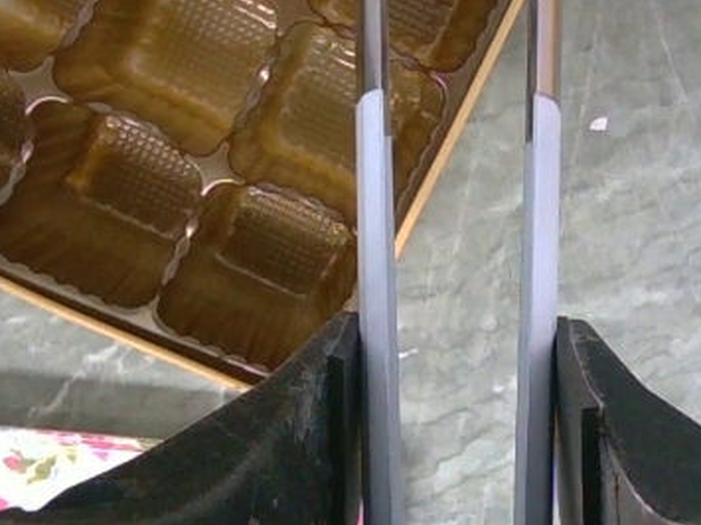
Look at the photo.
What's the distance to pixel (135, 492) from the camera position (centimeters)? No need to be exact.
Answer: It's 8 centimeters away.
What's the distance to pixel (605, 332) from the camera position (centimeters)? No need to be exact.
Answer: It's 27 centimeters away.
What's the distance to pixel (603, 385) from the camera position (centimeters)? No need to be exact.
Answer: It's 11 centimeters away.
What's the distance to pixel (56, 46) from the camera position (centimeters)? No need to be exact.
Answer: It's 23 centimeters away.
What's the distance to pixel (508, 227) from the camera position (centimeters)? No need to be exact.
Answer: It's 27 centimeters away.
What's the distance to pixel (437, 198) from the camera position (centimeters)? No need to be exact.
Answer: It's 26 centimeters away.
